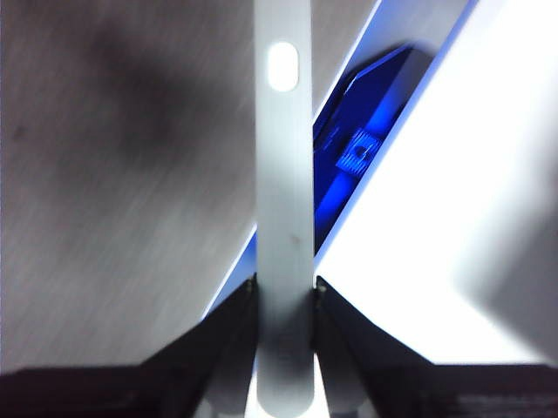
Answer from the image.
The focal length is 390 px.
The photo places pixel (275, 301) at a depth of 4.5 in.
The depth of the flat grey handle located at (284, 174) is 4.5 in.
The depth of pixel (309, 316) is 4.6 in.
